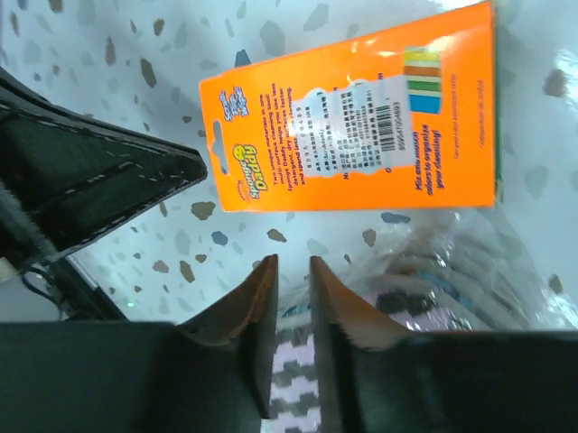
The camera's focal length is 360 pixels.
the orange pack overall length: 12.8 cm
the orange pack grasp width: 6.8 cm
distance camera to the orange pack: 14.3 cm
